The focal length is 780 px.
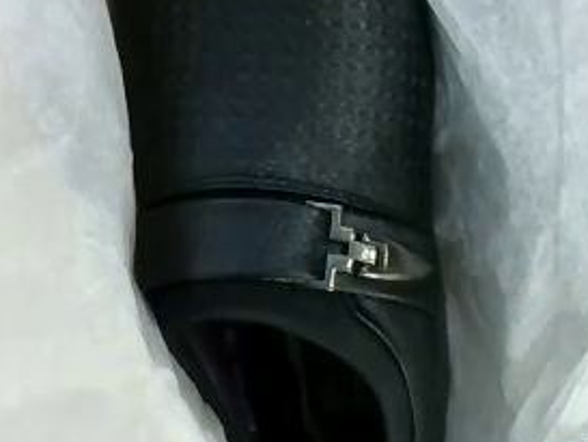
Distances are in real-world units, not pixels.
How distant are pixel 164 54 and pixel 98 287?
2.64 inches

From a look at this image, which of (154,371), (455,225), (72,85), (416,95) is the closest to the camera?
(72,85)

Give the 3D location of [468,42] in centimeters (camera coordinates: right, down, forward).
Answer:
(5.1, -5.2, 22.1)

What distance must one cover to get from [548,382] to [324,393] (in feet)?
0.242

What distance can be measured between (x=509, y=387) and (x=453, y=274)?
4.2 cm

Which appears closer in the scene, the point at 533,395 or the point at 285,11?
the point at 285,11

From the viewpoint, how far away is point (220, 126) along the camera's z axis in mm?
208

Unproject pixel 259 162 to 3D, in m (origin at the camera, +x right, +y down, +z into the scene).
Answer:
(-0.009, -0.016, 0.208)

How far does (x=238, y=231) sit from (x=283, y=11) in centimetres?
6.1

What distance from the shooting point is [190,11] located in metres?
0.208

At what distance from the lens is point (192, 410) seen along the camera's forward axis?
20.8 centimetres

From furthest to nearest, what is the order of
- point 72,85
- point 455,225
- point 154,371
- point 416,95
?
point 455,225
point 416,95
point 154,371
point 72,85

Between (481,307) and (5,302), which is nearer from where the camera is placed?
(5,302)

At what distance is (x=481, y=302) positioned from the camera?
25.4 cm

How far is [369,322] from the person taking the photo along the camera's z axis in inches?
8.45

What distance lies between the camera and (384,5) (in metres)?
0.213

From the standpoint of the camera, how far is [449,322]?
0.873 ft

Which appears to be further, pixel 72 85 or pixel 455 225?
pixel 455 225

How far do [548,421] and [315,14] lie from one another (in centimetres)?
14.7

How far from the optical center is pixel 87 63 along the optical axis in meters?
0.179

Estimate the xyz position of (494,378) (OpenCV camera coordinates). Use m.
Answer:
(0.067, 0.051, 0.252)

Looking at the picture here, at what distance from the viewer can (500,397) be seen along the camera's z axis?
0.822 ft
